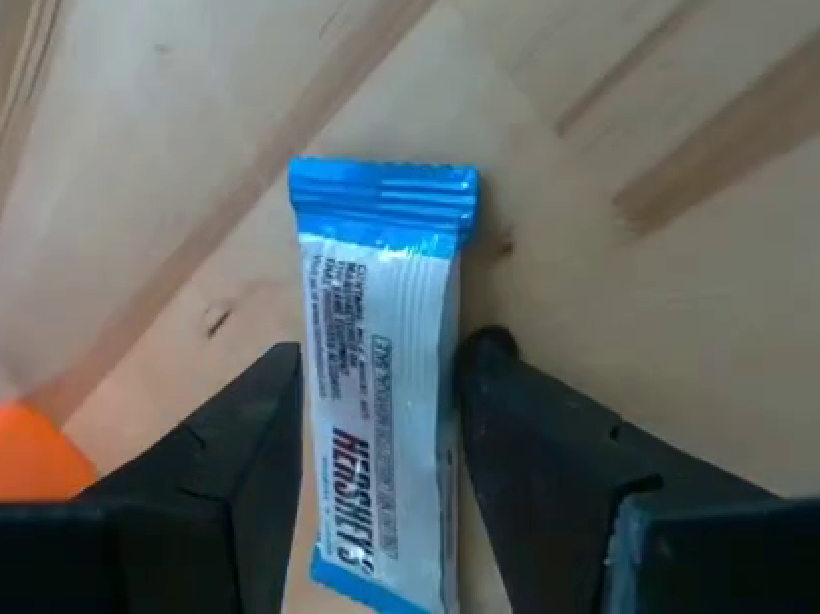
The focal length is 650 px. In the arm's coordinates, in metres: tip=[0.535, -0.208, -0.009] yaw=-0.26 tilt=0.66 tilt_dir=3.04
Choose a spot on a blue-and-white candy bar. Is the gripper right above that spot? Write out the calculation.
Blue-and-white candy bar: pixel (377, 377)
Going straight down, the gripper lands at: (394, 368)
Offset right in the image ≈ 0.005 m, ignoring height (the point only appears left of the landing spot because of the viewpoint)
Offset up in the image ≈ 0.009 m
Image right, in the arm's axes = (cos(yaw), sin(yaw)) = (cos(-0.26), sin(-0.26)) = (0.966, -0.257)
Image up, in the arm's axes = (-sin(yaw), cos(yaw)) = (0.257, 0.966)
Move = offset right × image right + offset up × image up = 0.005 × (0.966, -0.257) + 0.009 × (0.257, 0.966) = (0.007, 0.007) m
Target = tip + move = (0.535, -0.208) + (0.007, 0.007) = (0.542, -0.201) m
Distance to move = √(0.007² + 0.007²) = 0.010 m
Lined up (within 0.02 m)? 0.010 < 0.02, so yes
